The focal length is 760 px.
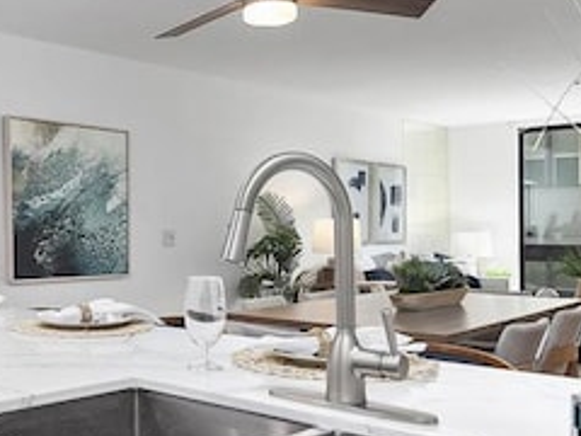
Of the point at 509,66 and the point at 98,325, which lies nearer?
the point at 98,325

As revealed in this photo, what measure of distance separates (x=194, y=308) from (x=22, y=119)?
360 centimetres

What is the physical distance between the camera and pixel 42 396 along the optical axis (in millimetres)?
1136

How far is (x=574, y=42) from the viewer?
5637 millimetres

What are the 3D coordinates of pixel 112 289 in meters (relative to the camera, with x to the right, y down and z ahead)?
(-1.23, 0.50, 5.13)

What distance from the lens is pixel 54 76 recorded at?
15.5 ft

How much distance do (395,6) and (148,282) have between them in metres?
3.04

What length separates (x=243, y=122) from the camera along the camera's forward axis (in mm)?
6420

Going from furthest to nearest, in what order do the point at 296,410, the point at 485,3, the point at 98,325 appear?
the point at 485,3, the point at 98,325, the point at 296,410

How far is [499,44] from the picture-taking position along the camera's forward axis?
5.41 m

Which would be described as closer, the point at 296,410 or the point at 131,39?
the point at 296,410

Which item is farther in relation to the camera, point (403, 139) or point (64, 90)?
point (403, 139)

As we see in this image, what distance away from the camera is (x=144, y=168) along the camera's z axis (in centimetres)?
545

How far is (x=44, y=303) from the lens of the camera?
463cm

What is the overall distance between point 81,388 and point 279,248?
16.6 ft

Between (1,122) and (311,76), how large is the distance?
272 centimetres

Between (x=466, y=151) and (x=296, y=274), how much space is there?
3.82m

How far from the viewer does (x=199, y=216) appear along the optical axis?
5.99 meters

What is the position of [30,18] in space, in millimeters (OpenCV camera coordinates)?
(-1466, -1144, 4117)

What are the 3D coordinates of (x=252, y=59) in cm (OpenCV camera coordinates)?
(-29, -113, 552)

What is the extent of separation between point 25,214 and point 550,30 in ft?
11.1

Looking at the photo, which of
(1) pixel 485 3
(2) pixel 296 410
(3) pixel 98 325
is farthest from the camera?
(1) pixel 485 3

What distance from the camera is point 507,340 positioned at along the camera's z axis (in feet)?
10.8
